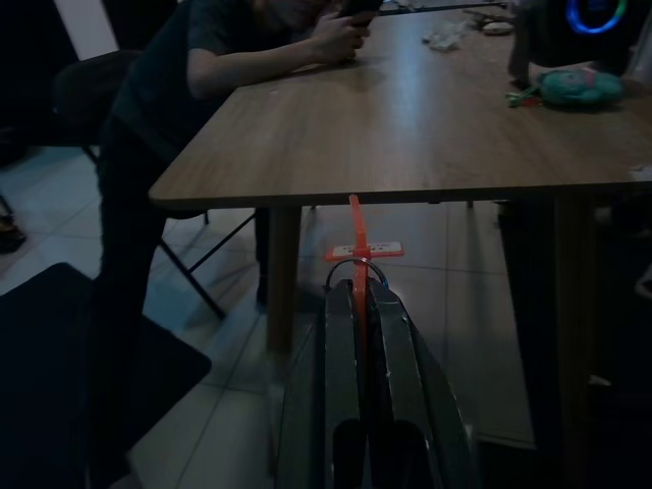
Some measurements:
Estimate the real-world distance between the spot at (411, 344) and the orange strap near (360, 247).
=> 4.6 centimetres
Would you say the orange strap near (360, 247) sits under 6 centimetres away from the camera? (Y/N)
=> N
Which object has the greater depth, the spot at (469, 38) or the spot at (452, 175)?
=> the spot at (469, 38)
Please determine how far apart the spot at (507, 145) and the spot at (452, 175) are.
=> 10.6 centimetres
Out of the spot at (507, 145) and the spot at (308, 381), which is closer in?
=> the spot at (308, 381)
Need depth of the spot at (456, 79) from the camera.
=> 72.0 centimetres
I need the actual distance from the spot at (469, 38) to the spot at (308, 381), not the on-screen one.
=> 108.2 centimetres
